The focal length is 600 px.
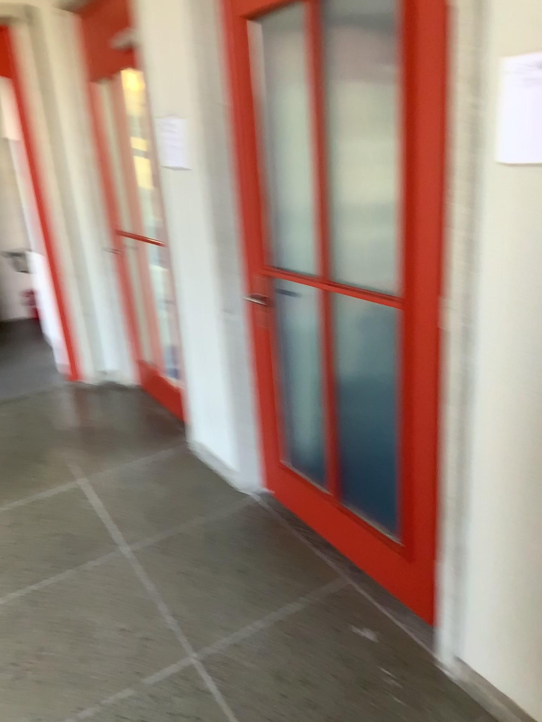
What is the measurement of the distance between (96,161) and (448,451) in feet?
9.68

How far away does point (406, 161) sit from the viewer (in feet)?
5.10

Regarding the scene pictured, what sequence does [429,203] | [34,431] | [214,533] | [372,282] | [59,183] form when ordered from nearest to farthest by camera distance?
[429,203]
[372,282]
[214,533]
[34,431]
[59,183]

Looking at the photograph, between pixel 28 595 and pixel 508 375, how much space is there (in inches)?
75.2

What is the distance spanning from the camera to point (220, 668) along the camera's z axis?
1.90 meters

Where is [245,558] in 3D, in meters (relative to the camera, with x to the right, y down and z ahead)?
(-0.10, 0.82, 2.40)

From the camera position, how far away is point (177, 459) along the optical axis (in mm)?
3145

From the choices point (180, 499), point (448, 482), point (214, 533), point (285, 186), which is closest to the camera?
point (448, 482)

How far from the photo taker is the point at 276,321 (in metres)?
2.63

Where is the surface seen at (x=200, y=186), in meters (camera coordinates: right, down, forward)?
(-0.28, -0.68, 2.46)

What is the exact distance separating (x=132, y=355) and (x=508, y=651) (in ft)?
9.16

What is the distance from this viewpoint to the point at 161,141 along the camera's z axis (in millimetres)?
2559

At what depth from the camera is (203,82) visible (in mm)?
2270

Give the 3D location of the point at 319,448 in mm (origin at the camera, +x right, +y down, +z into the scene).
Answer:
(191, 370, 2332)

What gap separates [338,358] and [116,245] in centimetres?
206

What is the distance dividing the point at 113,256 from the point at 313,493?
2111 millimetres

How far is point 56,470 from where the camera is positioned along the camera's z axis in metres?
3.13

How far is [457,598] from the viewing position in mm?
1722

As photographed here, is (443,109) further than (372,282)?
No

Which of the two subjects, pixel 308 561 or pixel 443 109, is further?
pixel 308 561

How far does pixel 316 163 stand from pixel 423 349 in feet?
2.37

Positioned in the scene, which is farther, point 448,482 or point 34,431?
point 34,431

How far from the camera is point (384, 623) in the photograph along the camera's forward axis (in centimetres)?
204
